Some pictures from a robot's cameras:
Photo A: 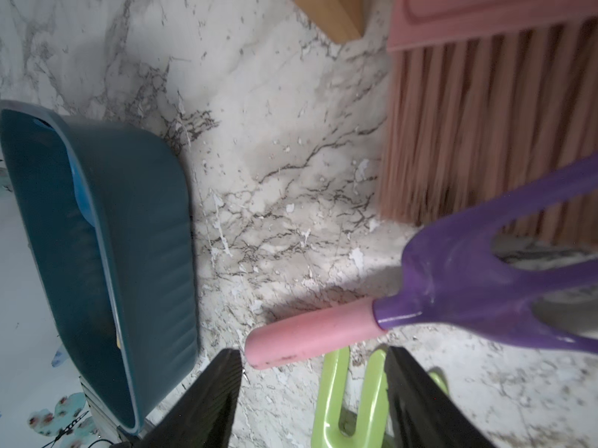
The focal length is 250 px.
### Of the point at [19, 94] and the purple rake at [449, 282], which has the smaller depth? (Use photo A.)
The purple rake at [449, 282] is the nearer one.

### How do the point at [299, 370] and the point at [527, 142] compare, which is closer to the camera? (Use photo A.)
Going with the point at [527, 142].

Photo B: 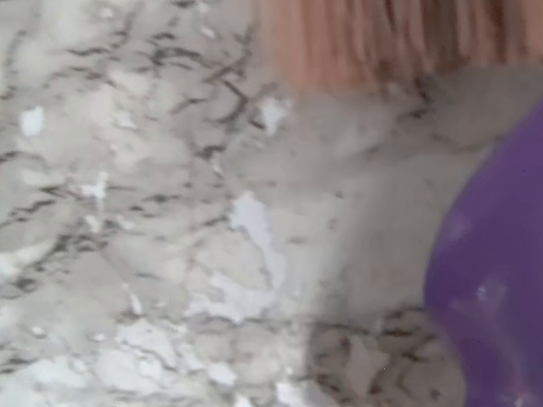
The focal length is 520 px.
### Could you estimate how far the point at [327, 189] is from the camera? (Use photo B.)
Around 0.094 meters.

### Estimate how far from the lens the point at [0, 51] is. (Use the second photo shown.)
About 0.112 meters.

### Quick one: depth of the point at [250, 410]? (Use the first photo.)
Roughly 0.232 meters from the viewpoint.

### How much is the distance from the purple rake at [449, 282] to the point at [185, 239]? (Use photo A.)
~0.179 meters

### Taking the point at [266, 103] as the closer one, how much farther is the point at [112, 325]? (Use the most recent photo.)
The point at [112, 325] is farther by 0.030 meters.

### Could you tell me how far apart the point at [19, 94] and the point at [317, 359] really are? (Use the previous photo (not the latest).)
~0.508 meters

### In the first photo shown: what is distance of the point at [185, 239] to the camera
Maybe 0.197 meters.

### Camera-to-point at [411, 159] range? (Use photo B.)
The point at [411, 159] sits about 0.086 meters away.

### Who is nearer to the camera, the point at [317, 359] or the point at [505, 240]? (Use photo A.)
I'd say the point at [505, 240].

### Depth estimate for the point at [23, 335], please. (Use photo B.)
Depth: 0.134 meters.

